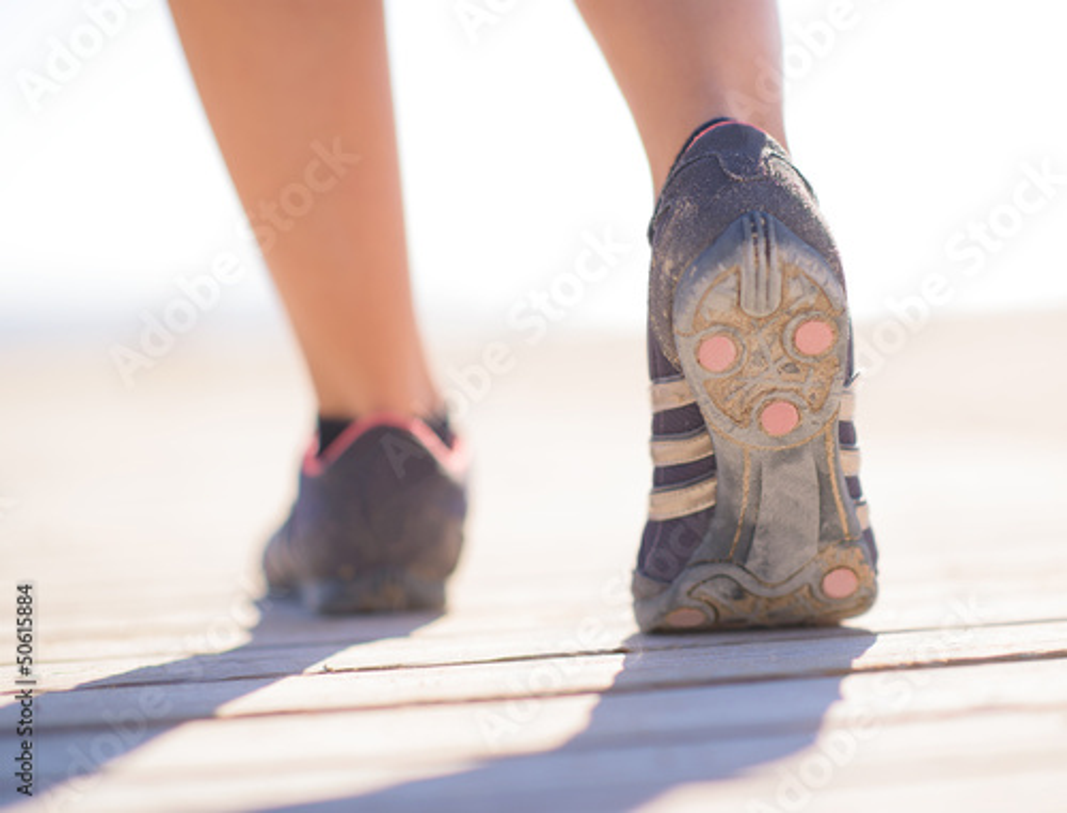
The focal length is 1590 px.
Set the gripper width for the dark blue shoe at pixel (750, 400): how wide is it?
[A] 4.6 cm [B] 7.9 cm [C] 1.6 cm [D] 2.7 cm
[B]
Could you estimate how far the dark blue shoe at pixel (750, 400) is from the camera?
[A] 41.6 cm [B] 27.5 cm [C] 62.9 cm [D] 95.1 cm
[C]
